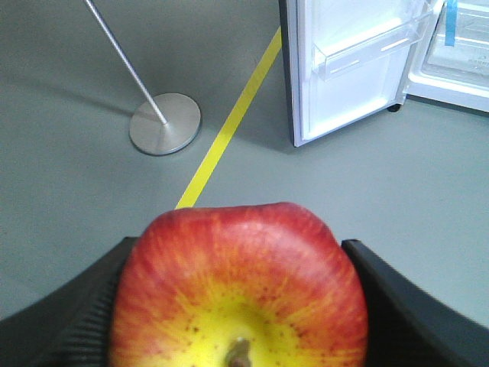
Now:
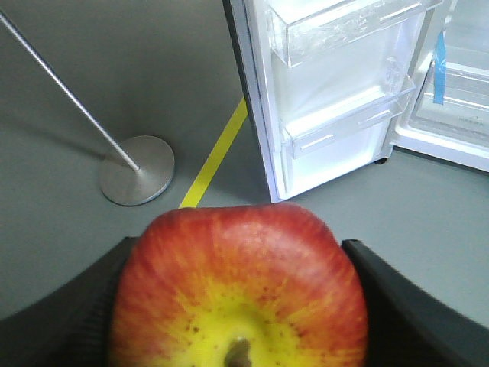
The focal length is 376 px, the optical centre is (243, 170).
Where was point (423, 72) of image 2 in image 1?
[436, 14]
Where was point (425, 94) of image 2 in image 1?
[438, 36]
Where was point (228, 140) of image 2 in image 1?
[249, 95]
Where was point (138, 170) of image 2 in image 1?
[166, 123]
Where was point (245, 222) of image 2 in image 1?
moved
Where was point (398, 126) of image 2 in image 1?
[411, 73]
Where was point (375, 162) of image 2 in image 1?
[389, 108]
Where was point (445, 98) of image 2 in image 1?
[457, 38]
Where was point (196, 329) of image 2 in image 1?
moved
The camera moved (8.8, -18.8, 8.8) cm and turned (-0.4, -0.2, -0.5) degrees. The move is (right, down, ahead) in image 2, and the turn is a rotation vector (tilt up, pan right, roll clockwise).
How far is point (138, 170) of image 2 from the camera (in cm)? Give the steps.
Match in image 1: (166, 123)
Lens distortion: small
Corrected for the turn = (166, 123) rotated by (0.4, 0.2, 0.5) degrees = (168, 120)
Shift in y = 120 - 170 = -50 px
Pixels from centre = 120 - 170 = -50 px
Depth = (focal length * move down - pixels from centre * move ahead) / shift = (376 * (-18.8) - (-50) * 8.8) / (-50) = (-7068.8 - (-440)) / (-50) = -6628.8 / (-50) = 132.6 cm
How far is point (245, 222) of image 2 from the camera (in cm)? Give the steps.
Match in image 1: it moved, so can't triangulate
Depth by eye: about 9.4 cm
